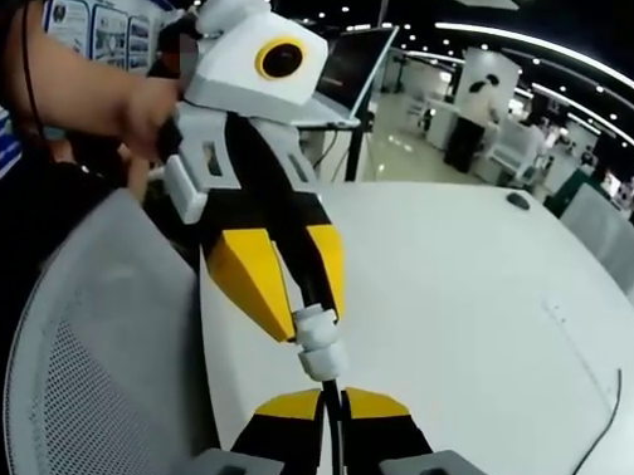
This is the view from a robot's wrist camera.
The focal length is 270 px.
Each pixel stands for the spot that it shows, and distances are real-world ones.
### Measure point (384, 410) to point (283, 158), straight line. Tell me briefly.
Roughly 13.7 centimetres.

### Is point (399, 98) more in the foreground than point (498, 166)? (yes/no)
no

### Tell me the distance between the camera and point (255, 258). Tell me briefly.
I'd estimate 10.3 centimetres.

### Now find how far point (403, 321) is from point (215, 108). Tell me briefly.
My estimate is 31.7 centimetres.

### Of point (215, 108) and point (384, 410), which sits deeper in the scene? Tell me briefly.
I'd go with point (215, 108).

